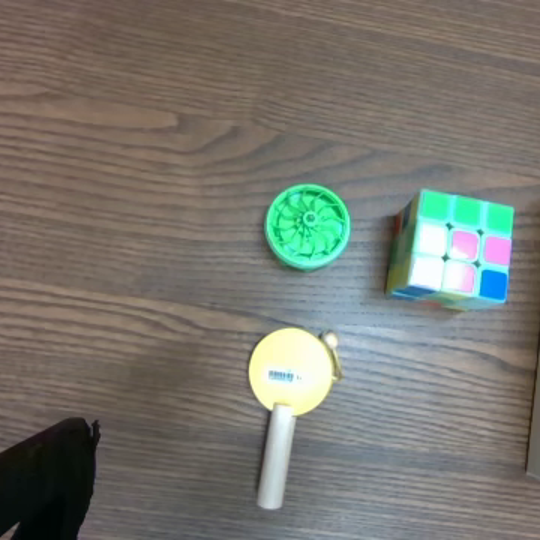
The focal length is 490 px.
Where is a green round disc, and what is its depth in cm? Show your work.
Pixel: (308, 216)
Endpoints: (264, 227), (350, 227)
Size in the image = 350 − 264 = 86 px
Actual size ≈ 5.1 cm
Depth = focal length × actual size / size in the image = 490 × 5.1 / 86 = 29.1 cm
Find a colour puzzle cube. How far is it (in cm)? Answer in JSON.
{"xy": [455, 230], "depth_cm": 27.0}
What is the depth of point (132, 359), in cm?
29.0
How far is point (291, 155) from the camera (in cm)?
32.4
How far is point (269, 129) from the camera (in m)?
0.33
